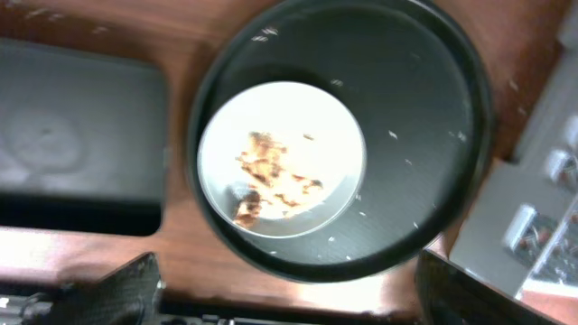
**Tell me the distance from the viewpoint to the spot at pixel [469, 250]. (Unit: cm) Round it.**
40 cm

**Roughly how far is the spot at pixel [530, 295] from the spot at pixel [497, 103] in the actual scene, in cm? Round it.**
35 cm

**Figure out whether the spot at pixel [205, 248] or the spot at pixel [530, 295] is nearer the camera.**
the spot at pixel [205, 248]

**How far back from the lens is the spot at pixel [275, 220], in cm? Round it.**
37 cm

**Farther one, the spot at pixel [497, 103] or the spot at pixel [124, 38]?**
the spot at pixel [497, 103]

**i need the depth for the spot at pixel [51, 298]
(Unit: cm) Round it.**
36 cm

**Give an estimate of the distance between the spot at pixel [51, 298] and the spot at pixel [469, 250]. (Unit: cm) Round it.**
55 cm

